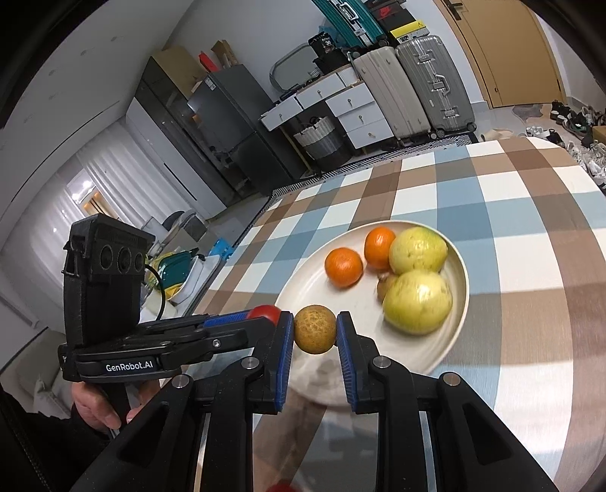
### What's the camera depth reading for the spot at (306, 117)?
about 195.7cm

### Which sits in front relative to the camera, the spot at (271, 75) or the spot at (209, 305)?
the spot at (209, 305)

### I want to know how far the spot at (271, 75) is from the spot at (463, 100).
about 194.6cm

### How far does the spot at (463, 100) lie from the point of view of this shot?
about 115.1cm

### From where this photo was taken, how far away is the spot at (496, 159)?
about 27.9cm

### Of the spot at (438, 414) and the spot at (431, 333), which sits deeper in the scene?
the spot at (431, 333)

### Measure the spot at (209, 305) to the spot at (496, 159), straight line.
about 63.6cm

